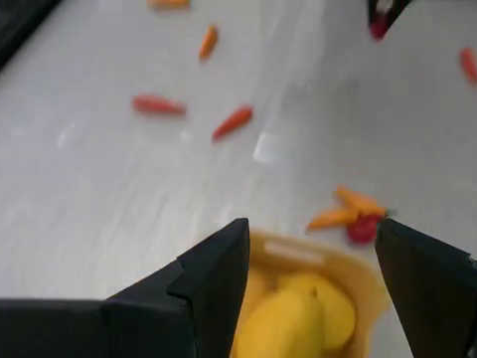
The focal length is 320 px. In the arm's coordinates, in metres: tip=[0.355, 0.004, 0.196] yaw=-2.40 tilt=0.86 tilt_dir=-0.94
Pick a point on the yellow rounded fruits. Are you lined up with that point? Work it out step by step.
Yellow rounded fruits: pixel (296, 308)
Going straight down, the gripper lands at: (277, 296)
Offset right in the image: about 0.012 m
Offset up in the image: about -0.008 m
Image right, in the arm's axes = (cos(yaw), sin(yaw)) = (cos(-2.40), sin(-2.40)) = (-0.737, -0.675)
Image up, in the arm's axes = (-sin(yaw), cos(yaw)) = (0.675, -0.737)
Move = offset right * image right + offset up * image up = 0.012 * (-0.737, -0.675) + (-0.008) * (0.675, -0.737) = (-0.014, -0.002) m
New position = tip + move = (0.355, 0.004) + (-0.014, -0.002) = (0.341, 0.002) m
Length of the move = sqrt((-0.014)^2 + (-0.002)^2) = 0.014 m
Lined up (within 0.02 m)? 0.014 < 0.02, so yes
